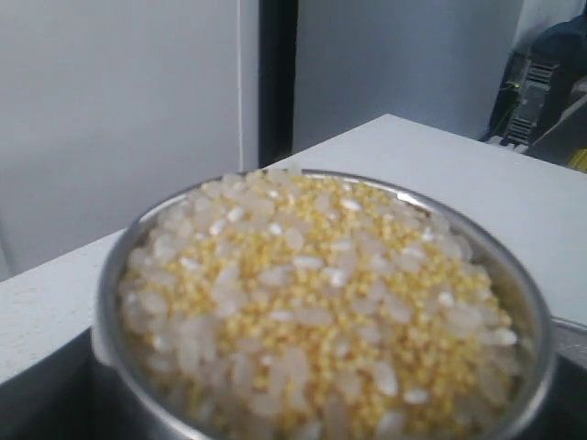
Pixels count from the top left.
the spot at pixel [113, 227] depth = 96.0 centimetres
